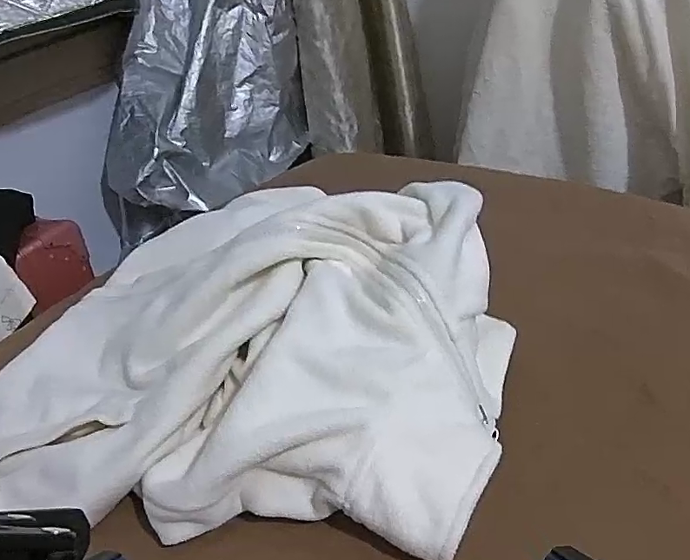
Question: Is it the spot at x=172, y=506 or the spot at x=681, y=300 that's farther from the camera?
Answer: The spot at x=681, y=300.

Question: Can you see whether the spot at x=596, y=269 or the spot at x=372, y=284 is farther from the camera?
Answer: The spot at x=596, y=269.

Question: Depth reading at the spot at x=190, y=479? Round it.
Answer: 0.39m.

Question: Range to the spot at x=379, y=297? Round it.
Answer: 0.44m.

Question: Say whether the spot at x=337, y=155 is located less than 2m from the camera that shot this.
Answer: Yes.

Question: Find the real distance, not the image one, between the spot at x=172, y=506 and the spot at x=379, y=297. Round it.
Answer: 0.20m.

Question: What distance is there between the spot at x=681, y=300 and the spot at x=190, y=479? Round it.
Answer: 0.47m.

